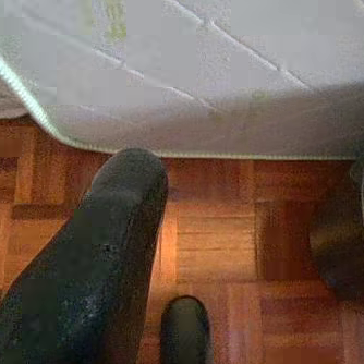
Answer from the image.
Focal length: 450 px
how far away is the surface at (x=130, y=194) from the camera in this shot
roughly 3.1in
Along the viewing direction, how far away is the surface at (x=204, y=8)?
roughly 13.1in
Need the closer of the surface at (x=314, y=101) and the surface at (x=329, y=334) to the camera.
the surface at (x=314, y=101)
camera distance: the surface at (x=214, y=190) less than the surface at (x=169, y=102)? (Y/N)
N
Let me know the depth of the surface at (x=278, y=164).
roughly 28.3in
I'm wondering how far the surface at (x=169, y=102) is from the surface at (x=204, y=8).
roughly 7.3in
